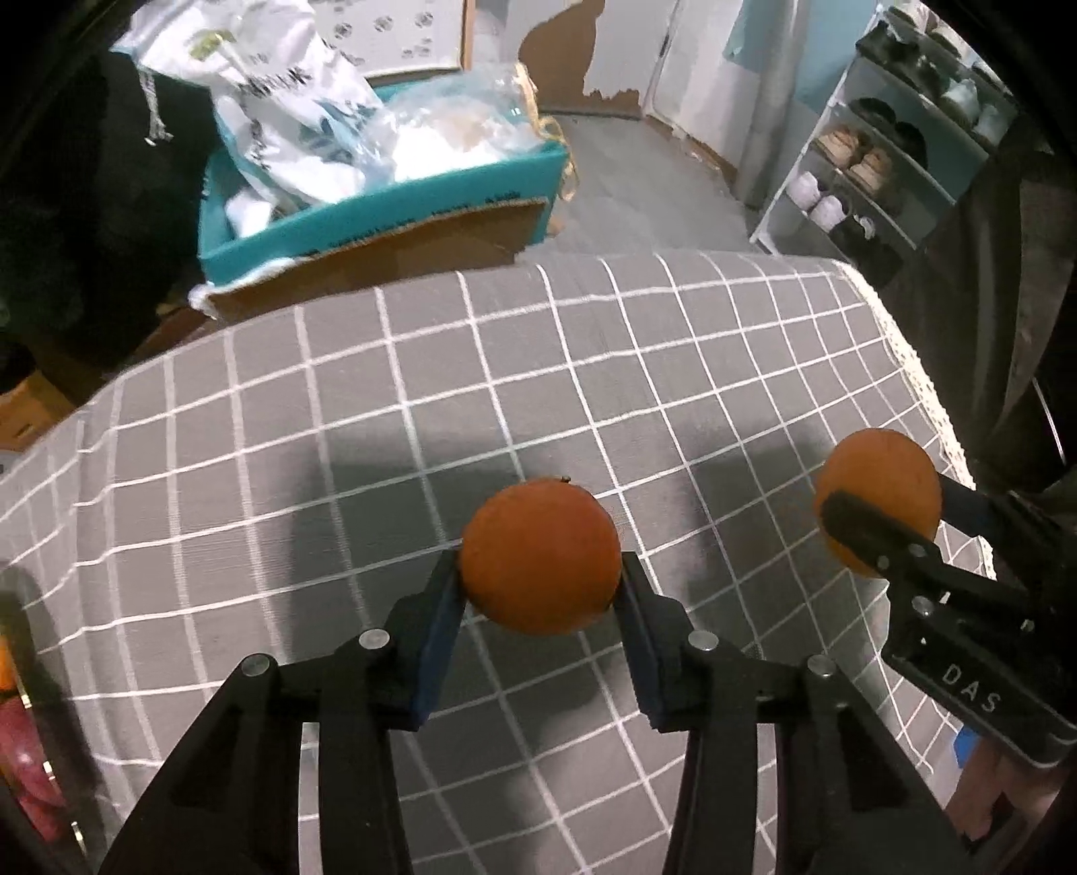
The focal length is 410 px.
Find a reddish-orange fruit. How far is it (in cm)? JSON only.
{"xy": [540, 551], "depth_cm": 9.5}
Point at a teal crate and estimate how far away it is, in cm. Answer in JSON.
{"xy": [330, 226], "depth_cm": 27.0}
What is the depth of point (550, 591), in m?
0.09
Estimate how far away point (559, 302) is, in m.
0.20
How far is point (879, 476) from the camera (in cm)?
11.1
